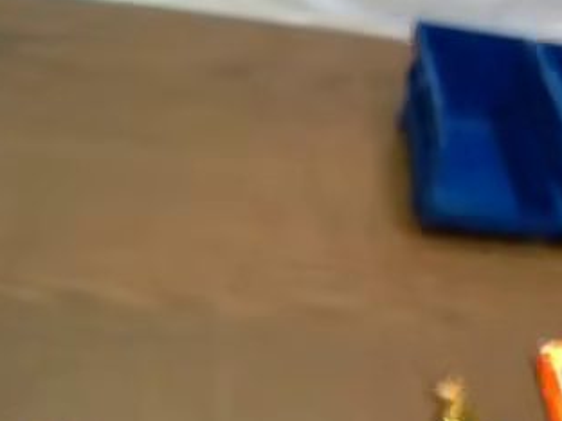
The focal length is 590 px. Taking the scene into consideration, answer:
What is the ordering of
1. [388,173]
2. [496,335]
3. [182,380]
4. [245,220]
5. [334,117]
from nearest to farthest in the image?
1. [182,380]
2. [496,335]
3. [245,220]
4. [388,173]
5. [334,117]

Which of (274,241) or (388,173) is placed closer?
(274,241)

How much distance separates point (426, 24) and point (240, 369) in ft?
0.954

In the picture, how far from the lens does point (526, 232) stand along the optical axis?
39.1 cm

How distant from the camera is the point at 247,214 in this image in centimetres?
39.9

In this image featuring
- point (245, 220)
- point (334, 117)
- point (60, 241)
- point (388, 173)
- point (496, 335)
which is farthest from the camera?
point (334, 117)

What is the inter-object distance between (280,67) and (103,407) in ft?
1.111

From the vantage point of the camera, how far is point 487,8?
1.799 feet

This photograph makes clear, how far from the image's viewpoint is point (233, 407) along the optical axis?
29.9 centimetres

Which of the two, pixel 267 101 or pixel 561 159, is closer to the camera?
pixel 561 159

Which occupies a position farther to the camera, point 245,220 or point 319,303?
point 245,220

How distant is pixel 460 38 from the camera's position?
0.442 metres

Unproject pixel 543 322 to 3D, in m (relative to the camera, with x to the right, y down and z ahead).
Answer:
(0.168, 0.072, 0.353)

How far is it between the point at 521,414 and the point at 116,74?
1.298ft

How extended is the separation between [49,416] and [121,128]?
22.6 cm

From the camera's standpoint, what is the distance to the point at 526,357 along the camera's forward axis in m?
0.334

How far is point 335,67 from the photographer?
1.780 feet

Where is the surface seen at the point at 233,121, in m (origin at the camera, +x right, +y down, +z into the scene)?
(-0.035, -0.069, 0.469)

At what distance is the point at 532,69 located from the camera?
42.4cm

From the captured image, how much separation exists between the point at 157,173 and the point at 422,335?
21.1cm

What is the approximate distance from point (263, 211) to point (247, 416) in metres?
0.149

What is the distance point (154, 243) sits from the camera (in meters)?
0.373

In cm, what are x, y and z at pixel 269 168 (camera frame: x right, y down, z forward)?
(-0.7, -3.0, 43.4)
